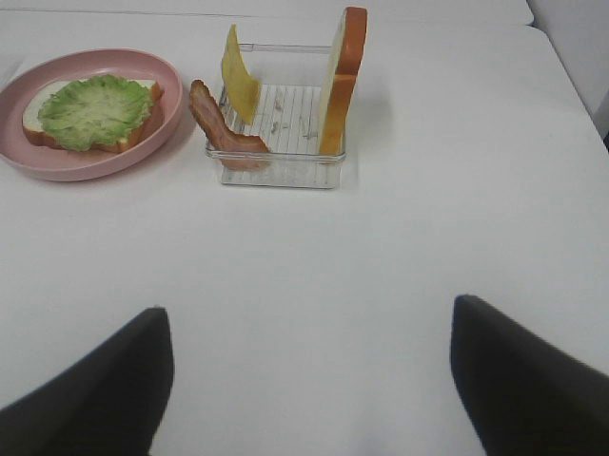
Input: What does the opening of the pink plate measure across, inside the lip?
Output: 0.198 m
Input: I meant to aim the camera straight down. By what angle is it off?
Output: 38°
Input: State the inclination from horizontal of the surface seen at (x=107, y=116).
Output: 12°
